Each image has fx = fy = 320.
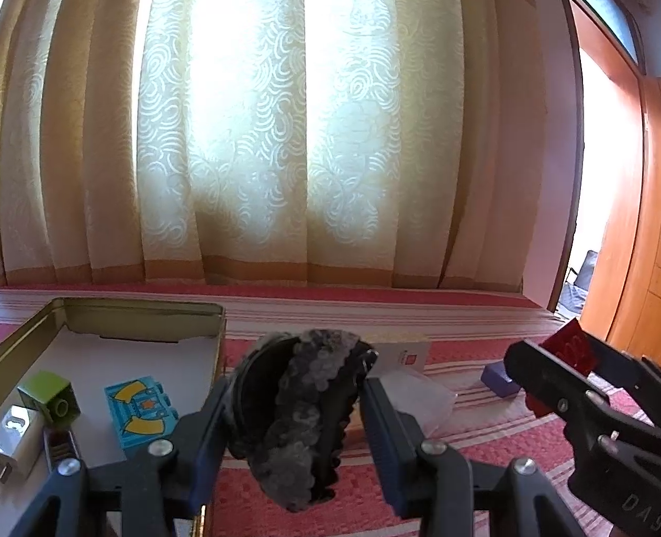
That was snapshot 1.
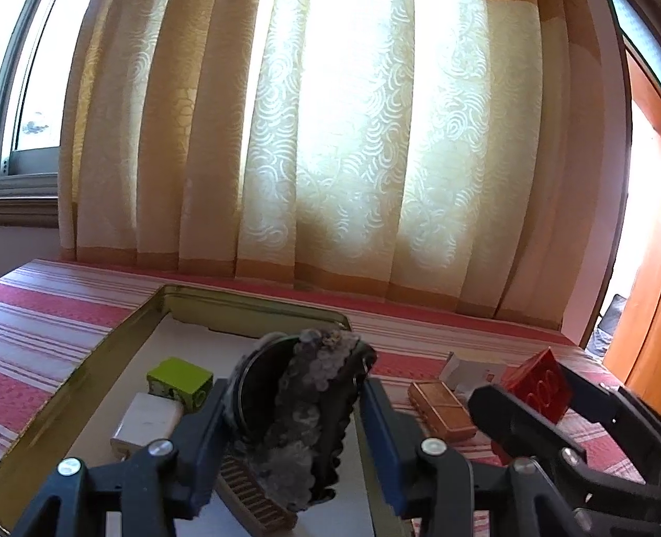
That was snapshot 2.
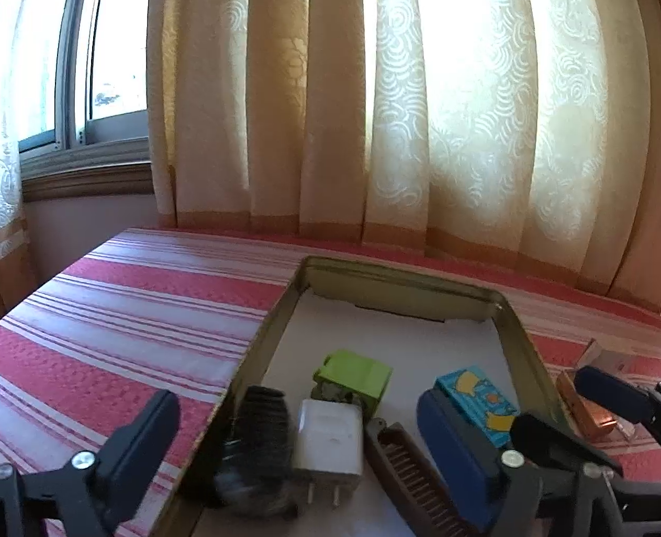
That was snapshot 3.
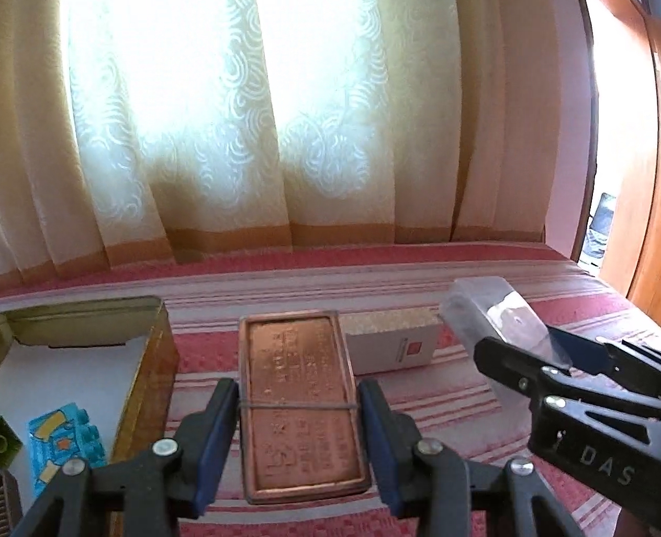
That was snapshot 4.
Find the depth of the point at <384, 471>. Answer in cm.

7.5 centimetres

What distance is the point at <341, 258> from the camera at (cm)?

42.5 centimetres

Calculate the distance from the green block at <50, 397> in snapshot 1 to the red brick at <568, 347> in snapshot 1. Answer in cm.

31.6 centimetres

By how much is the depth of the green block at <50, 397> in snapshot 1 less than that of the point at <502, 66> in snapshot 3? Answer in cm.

18.3 centimetres

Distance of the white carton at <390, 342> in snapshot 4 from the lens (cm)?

21.7 centimetres

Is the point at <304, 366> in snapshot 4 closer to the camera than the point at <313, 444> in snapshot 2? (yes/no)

no

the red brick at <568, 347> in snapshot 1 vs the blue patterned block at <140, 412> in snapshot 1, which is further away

the blue patterned block

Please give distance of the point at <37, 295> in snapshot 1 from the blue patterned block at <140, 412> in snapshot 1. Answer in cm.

38.0 centimetres

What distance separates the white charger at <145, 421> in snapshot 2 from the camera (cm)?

15.6 centimetres

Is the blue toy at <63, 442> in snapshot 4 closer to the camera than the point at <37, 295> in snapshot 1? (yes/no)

yes

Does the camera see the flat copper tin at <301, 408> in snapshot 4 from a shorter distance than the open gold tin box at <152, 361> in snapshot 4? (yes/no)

yes

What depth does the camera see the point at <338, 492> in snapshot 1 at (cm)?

16.5 centimetres

